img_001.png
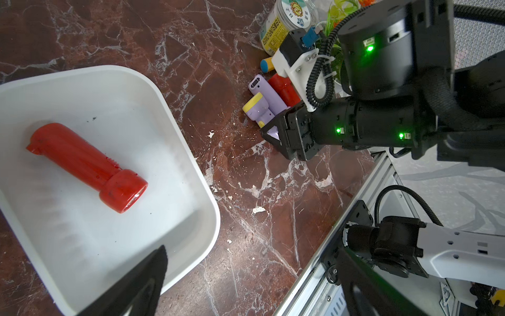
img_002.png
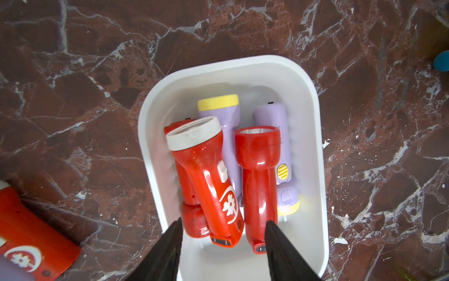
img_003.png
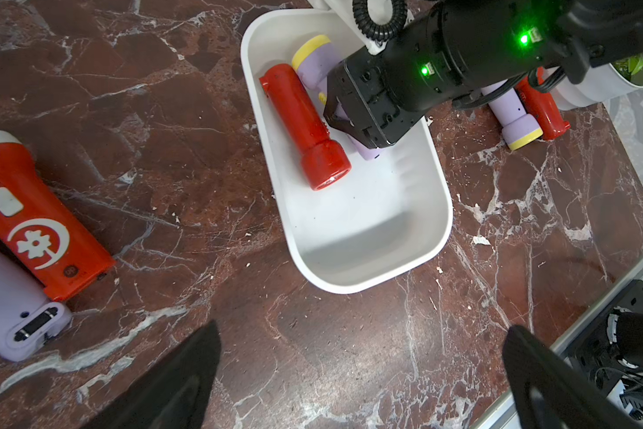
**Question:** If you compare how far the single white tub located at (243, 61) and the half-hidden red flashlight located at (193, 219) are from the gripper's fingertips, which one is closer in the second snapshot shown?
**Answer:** half-hidden red flashlight

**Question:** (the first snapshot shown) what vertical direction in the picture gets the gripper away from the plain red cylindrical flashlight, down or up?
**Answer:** down

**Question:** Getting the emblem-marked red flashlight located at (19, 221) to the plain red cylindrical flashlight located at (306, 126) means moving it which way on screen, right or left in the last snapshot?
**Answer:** right

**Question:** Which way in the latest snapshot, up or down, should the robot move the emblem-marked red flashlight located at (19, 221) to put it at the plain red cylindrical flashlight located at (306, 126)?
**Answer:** up

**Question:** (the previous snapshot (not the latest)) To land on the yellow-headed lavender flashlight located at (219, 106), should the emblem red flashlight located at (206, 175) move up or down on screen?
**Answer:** up

